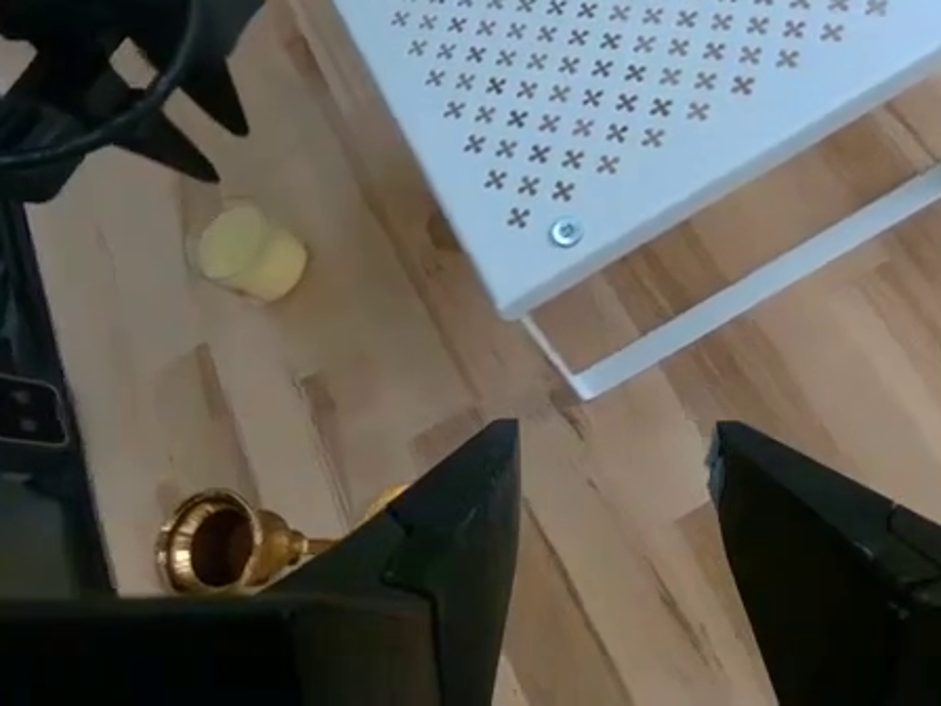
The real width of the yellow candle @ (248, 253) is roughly 56 millimeters.
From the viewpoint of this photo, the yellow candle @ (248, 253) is 369 millimeters away.
